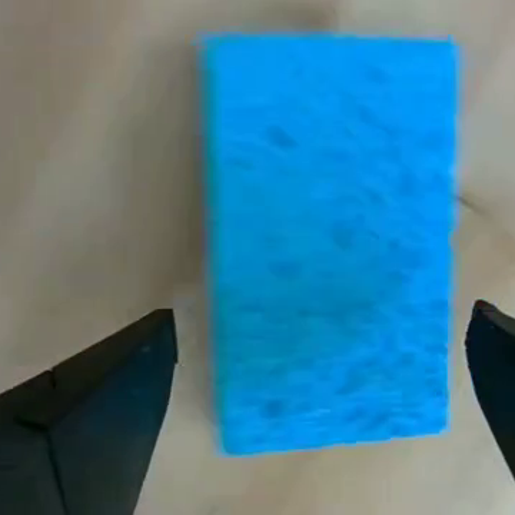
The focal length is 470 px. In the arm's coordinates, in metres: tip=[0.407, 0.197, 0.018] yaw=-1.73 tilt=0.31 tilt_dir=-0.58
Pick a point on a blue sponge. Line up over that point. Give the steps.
Blue sponge: pixel (329, 236)
Going straight down, the gripper lands at: (330, 334)
Gap right in the image ≈ -0.002 m
Gap up in the image ≈ 0.023 m
Image right, in the arm's axes = (cos(yaw), sin(yaw)) = (cos(-1.73), sin(-1.73)) = (-0.159, -0.987)
Image up, in the arm's axes = (-sin(yaw), cos(yaw)) = (0.987, -0.159)
Move = gap right * image right + gap up * image up = -0.002 * (-0.159, -0.987) + 0.023 * (0.987, -0.159) = (0.023, -0.002) m
New position = tip + move = (0.407, 0.197) + (0.023, -0.002) = (0.430, 0.195) m
Distance to move = sqrt(0.023^2 + (-0.002)^2) = 0.023 m
Lined up before moving (within 0.02 m)? 0.023 >= 0.02, so no
